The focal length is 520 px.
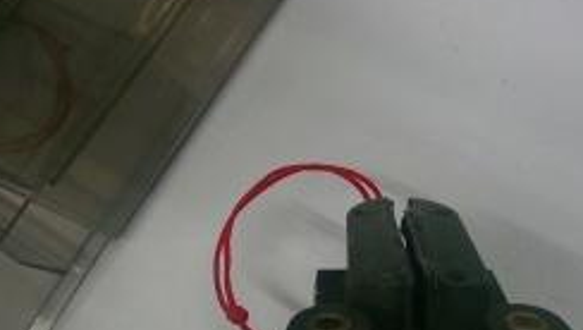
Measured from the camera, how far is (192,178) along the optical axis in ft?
0.538

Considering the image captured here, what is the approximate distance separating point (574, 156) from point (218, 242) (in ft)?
0.338

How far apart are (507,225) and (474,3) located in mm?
73

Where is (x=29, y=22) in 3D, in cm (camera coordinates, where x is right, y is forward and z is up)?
(-5.2, 11.4, 2.8)

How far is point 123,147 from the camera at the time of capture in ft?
0.481

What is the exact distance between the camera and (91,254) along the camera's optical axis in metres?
0.161

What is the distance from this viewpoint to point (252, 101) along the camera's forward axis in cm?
17.0

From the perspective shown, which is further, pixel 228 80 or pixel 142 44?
pixel 228 80

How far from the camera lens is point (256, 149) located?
0.162 metres

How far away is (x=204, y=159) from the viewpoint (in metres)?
0.166

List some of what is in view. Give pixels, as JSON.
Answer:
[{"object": "red string", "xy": [237, 312]}]

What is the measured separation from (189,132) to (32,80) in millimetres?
58

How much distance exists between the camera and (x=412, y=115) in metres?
0.153

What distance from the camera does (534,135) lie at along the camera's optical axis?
14.1 cm

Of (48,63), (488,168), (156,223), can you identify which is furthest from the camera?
(156,223)

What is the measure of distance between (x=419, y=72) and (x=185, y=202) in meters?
0.081

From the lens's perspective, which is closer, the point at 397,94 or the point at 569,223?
the point at 569,223

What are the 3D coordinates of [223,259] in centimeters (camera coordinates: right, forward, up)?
(-1.9, 15.1, -2.7)
